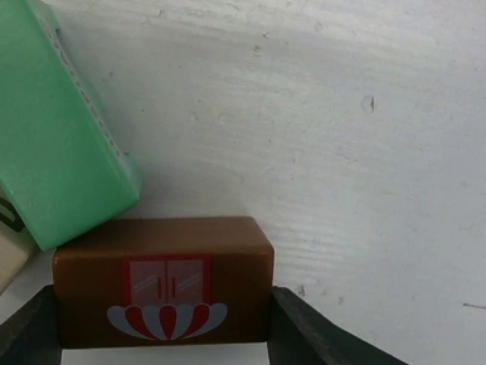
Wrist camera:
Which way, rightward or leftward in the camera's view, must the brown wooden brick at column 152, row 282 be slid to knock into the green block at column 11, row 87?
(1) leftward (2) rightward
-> 1
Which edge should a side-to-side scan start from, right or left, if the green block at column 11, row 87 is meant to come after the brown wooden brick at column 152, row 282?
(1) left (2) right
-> 2
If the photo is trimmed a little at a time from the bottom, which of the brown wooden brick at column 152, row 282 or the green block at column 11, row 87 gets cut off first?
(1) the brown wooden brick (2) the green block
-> 1
